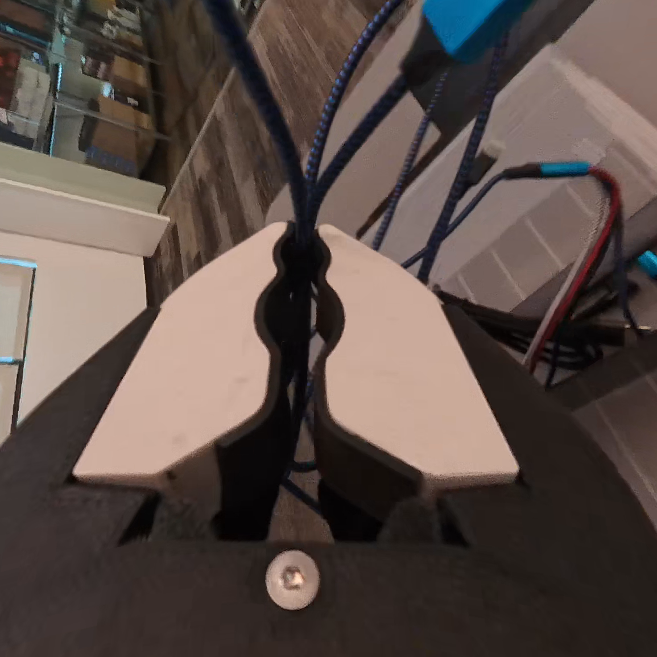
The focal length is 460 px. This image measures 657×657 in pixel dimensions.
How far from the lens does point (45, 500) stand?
2.50 inches

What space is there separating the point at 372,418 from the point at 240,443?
21mm

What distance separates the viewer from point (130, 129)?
297.5 cm

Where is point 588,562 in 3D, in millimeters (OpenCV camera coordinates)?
(31, 27, 61)

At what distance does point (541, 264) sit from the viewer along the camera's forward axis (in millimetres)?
332

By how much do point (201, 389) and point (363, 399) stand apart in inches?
1.06

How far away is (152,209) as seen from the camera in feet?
11.15

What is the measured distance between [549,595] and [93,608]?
0.158ft

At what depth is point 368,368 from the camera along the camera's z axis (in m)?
0.08

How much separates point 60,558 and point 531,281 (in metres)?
0.34

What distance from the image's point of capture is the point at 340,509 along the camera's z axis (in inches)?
14.39

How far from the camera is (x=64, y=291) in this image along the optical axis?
286.4 cm

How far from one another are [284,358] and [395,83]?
0.08 metres

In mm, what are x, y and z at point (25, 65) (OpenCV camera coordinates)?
(-2135, -1857, 2864)

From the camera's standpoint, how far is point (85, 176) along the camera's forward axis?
3.02 meters

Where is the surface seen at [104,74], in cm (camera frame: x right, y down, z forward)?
(-197.7, -225.2, 363.0)

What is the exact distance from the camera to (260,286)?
99 mm

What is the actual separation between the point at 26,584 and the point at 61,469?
0.051ft
